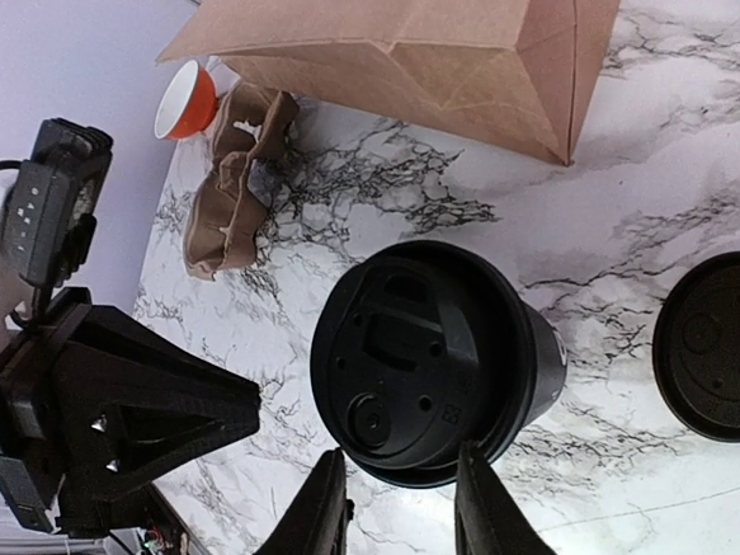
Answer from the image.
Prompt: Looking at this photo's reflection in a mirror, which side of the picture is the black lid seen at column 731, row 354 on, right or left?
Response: left

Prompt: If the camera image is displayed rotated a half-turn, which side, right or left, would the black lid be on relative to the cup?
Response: left

